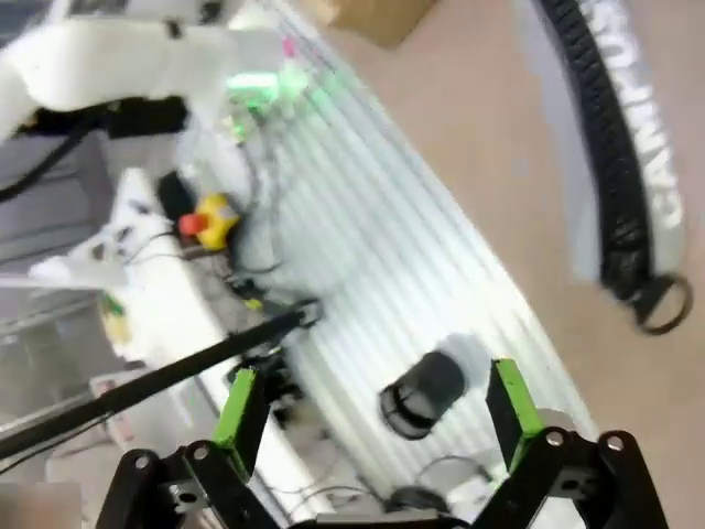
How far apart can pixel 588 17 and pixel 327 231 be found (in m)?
0.47

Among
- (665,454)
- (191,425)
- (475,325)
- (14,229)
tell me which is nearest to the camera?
(665,454)

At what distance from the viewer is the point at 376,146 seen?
521mm

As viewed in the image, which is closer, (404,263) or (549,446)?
(549,446)

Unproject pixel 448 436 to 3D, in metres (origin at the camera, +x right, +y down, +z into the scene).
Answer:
(0.143, 0.241, 0.548)

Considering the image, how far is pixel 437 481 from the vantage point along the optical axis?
1.881 feet

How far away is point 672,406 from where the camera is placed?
23.4 centimetres

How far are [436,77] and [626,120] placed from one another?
180 millimetres

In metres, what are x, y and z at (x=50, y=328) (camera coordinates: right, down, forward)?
(-2.028, 0.371, 2.146)

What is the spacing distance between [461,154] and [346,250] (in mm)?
307

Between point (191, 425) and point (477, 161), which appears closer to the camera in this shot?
point (477, 161)

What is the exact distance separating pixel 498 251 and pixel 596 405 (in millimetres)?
156

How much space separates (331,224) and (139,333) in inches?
26.68

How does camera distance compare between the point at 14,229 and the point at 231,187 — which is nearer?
the point at 231,187

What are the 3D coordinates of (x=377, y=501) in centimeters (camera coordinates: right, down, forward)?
(4.8, 43.1, 67.5)

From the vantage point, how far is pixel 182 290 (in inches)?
29.04

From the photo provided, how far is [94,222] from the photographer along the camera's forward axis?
3.04 metres

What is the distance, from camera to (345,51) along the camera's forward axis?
34.7 cm

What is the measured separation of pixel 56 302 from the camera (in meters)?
2.29

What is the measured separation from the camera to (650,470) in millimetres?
251

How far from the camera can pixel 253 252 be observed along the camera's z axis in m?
0.73

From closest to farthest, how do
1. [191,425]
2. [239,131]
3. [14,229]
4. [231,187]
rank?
[239,131] < [231,187] < [191,425] < [14,229]

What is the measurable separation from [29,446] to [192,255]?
537 millimetres
